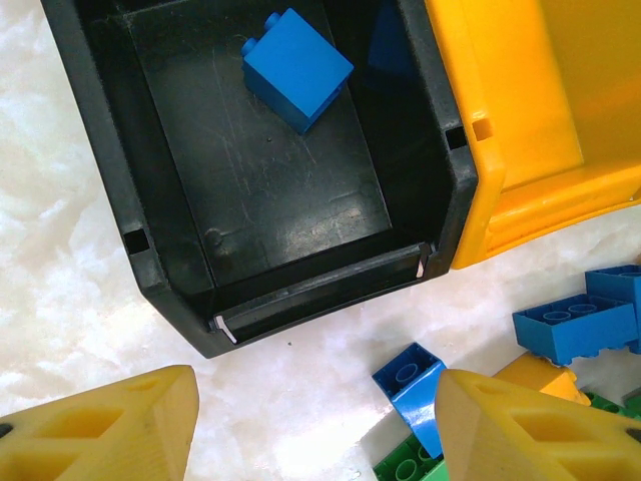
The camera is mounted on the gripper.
Is the black bin at pixel (180, 301) nearer the camera than point (148, 106), or is it the reverse?
Answer: the black bin at pixel (180, 301)
How far is the blue brick at pixel (411, 391) away from the black bin at pixel (180, 301)? Answer in mm. Roughly is fine. Write numbers in words.
Answer: one hundred seventeen millimetres
Is point (313, 446) more distant from the camera than 400 millimetres? True or false?
Answer: false
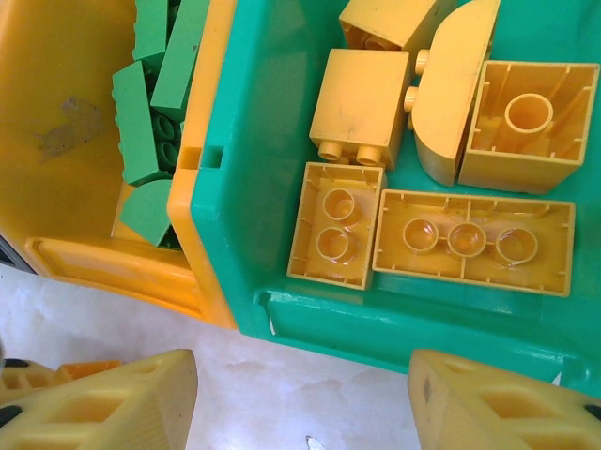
Is the green bin at pixel (254, 141) nearer the camera than point (358, 240), or is it the reverse?
Answer: the green bin at pixel (254, 141)
How far is point (418, 382) away from the green bin at pixel (254, 141)? Answer in mm. Roughly is fine. Write numbers in words.
Answer: eighty-one millimetres
Is point (587, 186) more distant from the camera than 240 millimetres? True or false?
Answer: false
